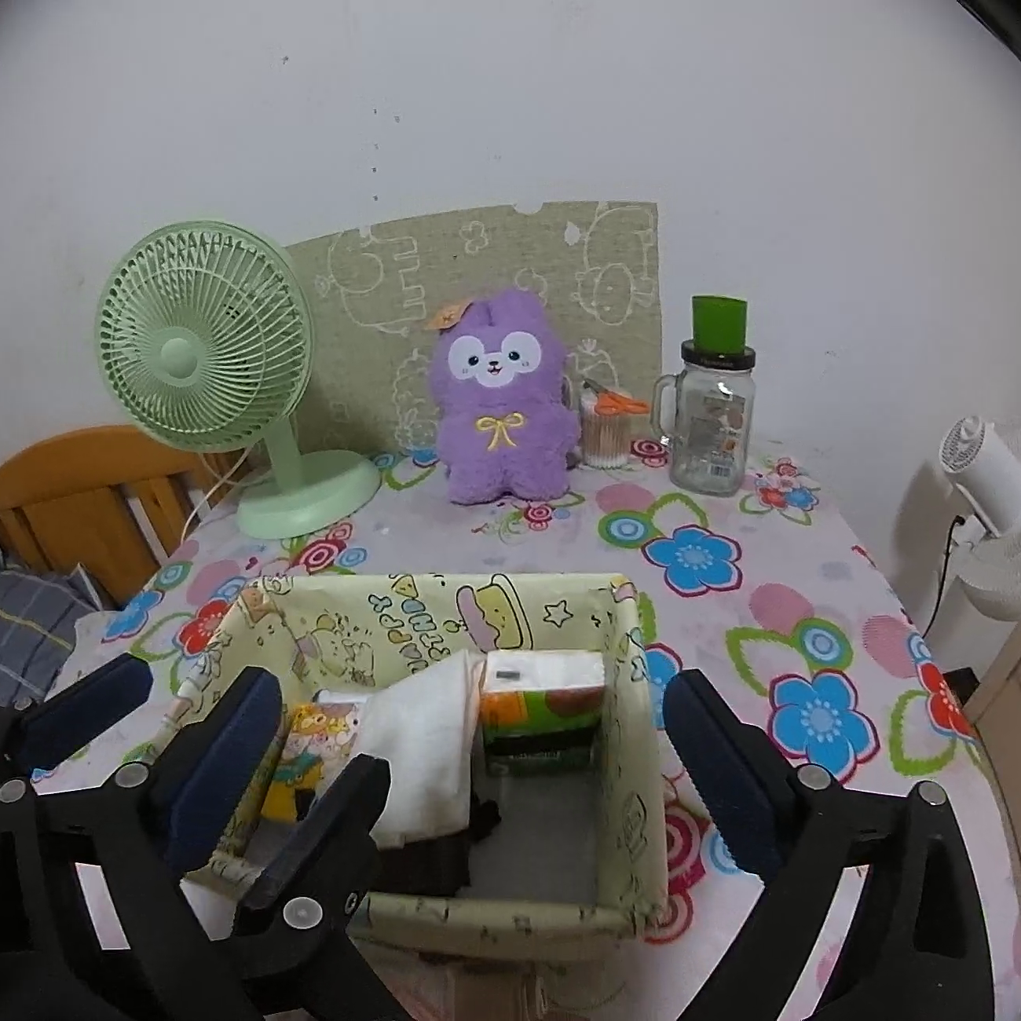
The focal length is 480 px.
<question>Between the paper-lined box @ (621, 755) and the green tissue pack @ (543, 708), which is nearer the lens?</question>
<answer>paper-lined box</answer>
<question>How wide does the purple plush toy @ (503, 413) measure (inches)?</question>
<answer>5.0</answer>
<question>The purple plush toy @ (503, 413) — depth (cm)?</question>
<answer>43.5</answer>
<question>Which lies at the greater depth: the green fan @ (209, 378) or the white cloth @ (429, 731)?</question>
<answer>green fan</answer>
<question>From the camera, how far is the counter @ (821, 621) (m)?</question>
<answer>0.279</answer>
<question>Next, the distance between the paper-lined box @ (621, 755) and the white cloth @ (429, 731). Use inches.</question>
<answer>3.0</answer>
